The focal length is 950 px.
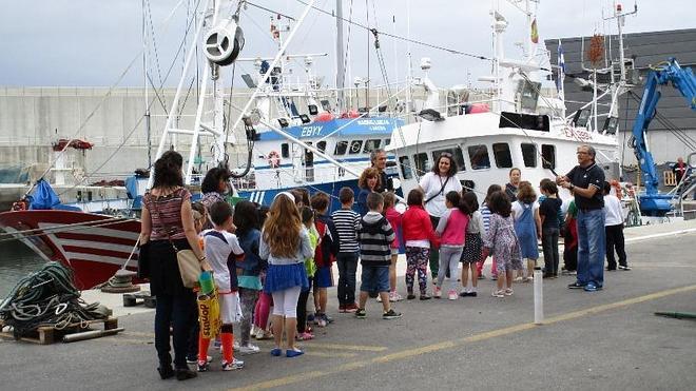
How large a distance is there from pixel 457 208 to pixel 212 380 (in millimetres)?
5098

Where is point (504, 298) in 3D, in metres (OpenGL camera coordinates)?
(1.88, -1.24, -11.38)

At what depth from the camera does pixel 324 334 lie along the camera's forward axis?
30.1 feet

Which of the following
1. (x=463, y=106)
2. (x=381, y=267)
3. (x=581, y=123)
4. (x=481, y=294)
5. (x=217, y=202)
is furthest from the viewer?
(x=581, y=123)

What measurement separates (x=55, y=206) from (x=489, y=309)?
13.5m

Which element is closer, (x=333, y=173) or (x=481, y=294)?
(x=481, y=294)

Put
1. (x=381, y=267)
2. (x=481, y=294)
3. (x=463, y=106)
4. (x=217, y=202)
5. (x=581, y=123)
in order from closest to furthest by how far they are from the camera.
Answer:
(x=217, y=202)
(x=381, y=267)
(x=481, y=294)
(x=463, y=106)
(x=581, y=123)

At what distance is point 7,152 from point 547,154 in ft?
126

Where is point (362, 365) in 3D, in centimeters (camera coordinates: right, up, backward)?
(11, -136, -759)

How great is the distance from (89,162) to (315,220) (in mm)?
46135

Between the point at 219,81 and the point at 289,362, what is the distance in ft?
32.3

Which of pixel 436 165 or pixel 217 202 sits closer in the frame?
pixel 217 202

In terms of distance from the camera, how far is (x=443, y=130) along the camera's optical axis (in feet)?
71.2

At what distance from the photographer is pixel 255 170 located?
30.6 metres

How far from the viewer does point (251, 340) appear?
29.6ft

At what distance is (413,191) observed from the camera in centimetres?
1133

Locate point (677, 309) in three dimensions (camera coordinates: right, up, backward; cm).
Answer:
(346, -120, -994)

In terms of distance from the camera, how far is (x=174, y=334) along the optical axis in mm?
7359

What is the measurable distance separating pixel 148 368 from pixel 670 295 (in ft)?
20.6

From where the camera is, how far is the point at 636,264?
49.2ft

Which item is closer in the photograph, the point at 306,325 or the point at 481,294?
the point at 306,325

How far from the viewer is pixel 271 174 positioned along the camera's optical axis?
3012 centimetres

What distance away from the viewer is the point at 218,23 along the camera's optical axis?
16.4m
